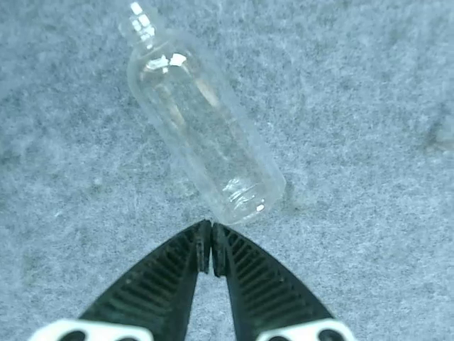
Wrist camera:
The camera sees point (x=430, y=329) at a depth of 0.223 m.
Point (x=314, y=139) and point (x=391, y=79) sit about 0.051 m from each other.
The segment joining point (x=11, y=27) and point (x=340, y=188) has a length of 0.201 m.
distance from point (x=430, y=54) to point (x=430, y=329) is roughly 0.184 m
Point (x=340, y=188) is at a depth of 0.191 m.
Point (x=391, y=79) lies at roughly 0.172 m from the camera.
Point (x=430, y=54) appears at a camera distance of 0.168 m.
Looking through the camera, point (x=11, y=149) is about 0.186 m away.
